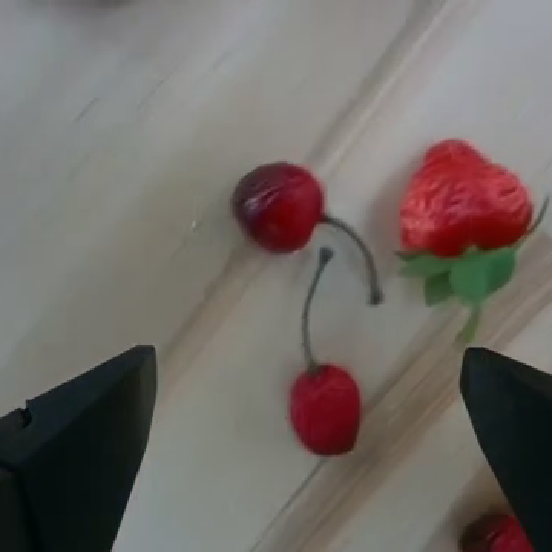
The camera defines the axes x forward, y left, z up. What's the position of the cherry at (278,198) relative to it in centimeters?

(11.7, -0.3, 1.9)

